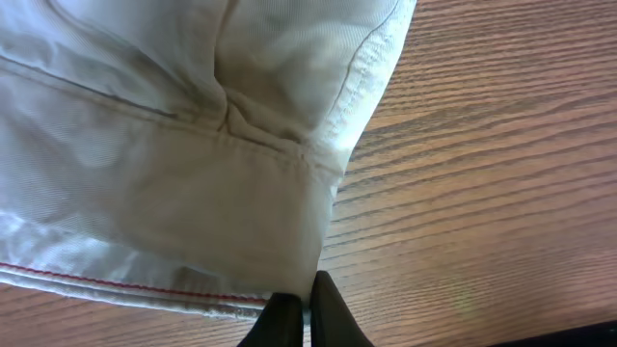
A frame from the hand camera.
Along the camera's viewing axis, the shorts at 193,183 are 5.2 inches out.
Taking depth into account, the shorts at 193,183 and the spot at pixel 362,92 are 3.2 inches apart.
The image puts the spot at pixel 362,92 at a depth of 5.3 inches.
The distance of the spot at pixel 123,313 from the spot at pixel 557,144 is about 10.1 inches.
